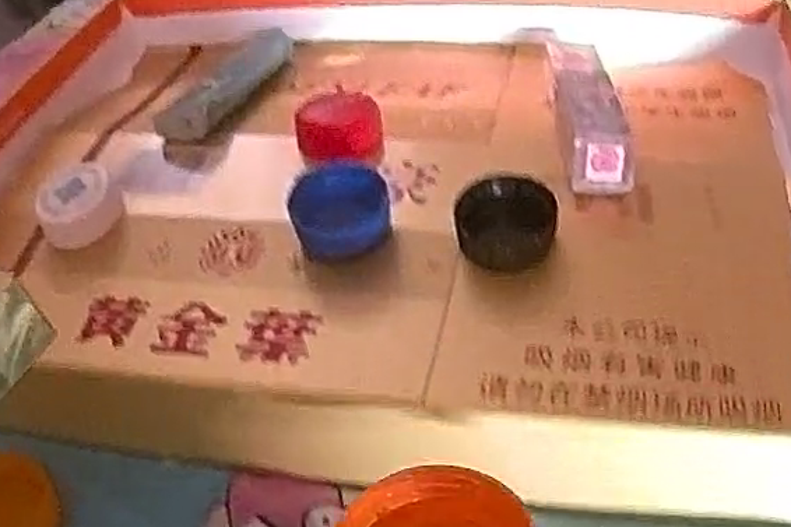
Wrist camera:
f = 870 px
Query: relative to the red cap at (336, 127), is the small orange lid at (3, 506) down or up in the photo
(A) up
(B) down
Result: B
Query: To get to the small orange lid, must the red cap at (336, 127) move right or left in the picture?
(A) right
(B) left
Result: B
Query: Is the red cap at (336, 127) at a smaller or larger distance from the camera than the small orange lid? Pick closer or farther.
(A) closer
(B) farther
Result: B
